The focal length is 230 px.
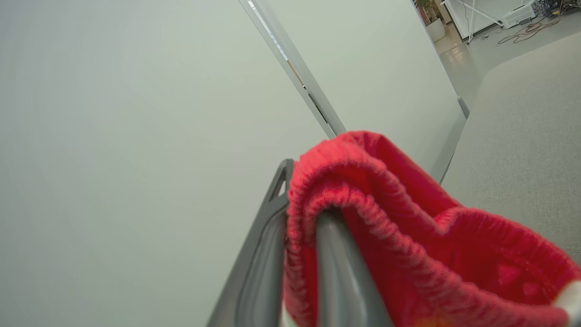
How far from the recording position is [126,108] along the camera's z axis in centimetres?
43.8

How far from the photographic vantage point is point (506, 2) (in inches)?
100.68

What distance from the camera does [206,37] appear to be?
21.60 inches

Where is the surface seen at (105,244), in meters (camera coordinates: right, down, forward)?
(-0.319, 0.141, 0.397)

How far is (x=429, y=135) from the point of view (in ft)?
3.43

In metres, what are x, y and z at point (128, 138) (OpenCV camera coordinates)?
(-0.308, -0.047, 0.434)

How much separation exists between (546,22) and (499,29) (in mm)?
765

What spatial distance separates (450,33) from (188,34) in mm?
4812

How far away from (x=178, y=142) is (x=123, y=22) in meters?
0.27

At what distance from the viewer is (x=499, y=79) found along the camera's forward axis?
2.868 feet

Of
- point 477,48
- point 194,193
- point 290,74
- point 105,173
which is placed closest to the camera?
point 105,173

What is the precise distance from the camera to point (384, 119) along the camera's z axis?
2.905 ft

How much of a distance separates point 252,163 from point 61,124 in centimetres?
36.3

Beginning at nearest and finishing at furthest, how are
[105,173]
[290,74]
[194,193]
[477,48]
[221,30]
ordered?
[105,173]
[194,193]
[221,30]
[290,74]
[477,48]

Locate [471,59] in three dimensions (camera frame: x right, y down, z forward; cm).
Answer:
(206.2, -117.8, 248.8)

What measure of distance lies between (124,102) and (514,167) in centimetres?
83.0

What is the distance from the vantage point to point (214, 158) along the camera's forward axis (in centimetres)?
52.5

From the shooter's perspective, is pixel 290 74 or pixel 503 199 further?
pixel 290 74

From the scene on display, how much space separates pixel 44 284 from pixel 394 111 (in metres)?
1.08

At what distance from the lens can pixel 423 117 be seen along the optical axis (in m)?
1.04

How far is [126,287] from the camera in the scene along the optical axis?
0.41 meters

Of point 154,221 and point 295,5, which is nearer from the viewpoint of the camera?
point 154,221

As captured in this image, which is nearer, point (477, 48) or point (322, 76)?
point (322, 76)
